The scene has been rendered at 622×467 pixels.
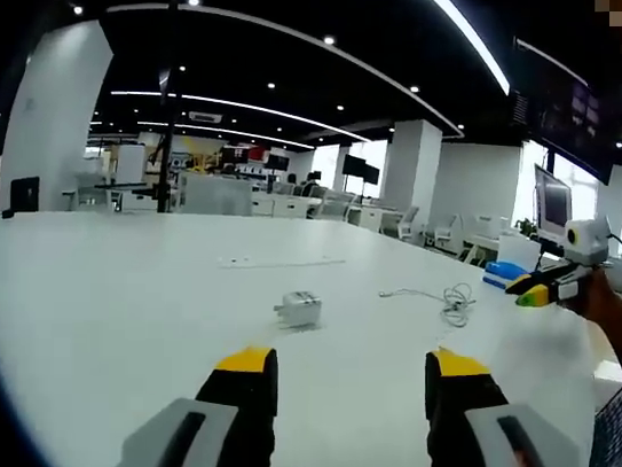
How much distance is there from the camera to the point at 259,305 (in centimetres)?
32.6

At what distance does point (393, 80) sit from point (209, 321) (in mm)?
3559

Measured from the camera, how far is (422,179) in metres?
4.18

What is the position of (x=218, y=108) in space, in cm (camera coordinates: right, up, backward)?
(-238.7, 304.2, -509.7)

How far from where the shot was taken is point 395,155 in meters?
4.51

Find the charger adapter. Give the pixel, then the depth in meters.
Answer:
[299,310], 0.275 meters

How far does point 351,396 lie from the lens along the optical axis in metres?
0.18

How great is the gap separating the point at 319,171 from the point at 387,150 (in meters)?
1.74

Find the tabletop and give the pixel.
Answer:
(135, 321)

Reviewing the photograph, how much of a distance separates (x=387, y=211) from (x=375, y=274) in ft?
10.77

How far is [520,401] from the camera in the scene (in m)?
0.13

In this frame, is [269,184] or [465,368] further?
[269,184]

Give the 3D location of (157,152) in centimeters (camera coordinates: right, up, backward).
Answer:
(-68.0, 34.7, -85.4)

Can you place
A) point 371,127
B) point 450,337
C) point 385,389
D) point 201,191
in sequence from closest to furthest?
point 385,389, point 450,337, point 201,191, point 371,127

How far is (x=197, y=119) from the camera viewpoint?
17.433 feet

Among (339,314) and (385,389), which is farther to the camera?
(339,314)

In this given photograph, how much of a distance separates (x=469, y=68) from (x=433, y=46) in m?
0.61

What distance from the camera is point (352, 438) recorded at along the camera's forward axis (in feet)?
0.42

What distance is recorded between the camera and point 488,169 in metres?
3.82
